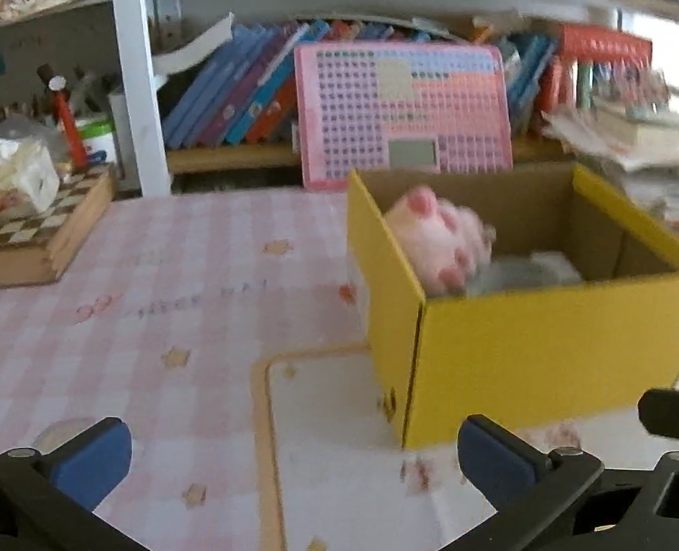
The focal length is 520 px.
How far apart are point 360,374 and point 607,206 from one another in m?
0.278

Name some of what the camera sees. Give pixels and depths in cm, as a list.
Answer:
- pink board (405, 114): 72.1 cm
- chessboard box (32, 242): 49.4 cm

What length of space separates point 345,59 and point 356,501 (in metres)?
0.607

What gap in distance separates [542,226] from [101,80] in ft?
2.399

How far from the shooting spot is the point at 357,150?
718 millimetres

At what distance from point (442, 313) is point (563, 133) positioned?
57.7 centimetres

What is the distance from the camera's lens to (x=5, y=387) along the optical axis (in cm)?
36.6

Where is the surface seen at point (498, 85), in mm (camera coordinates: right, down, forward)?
(248, -293, 733)

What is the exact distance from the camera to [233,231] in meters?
0.612

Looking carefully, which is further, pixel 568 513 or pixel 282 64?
pixel 282 64

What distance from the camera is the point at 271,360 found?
40.9 centimetres

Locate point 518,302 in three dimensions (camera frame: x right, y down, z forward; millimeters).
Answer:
(99, 14, 273)

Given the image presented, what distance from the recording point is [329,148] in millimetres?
713

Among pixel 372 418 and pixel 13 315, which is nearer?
pixel 372 418

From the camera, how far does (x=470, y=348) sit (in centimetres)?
28.6

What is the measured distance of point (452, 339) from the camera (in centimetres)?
28.1

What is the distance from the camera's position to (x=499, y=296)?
0.886 ft
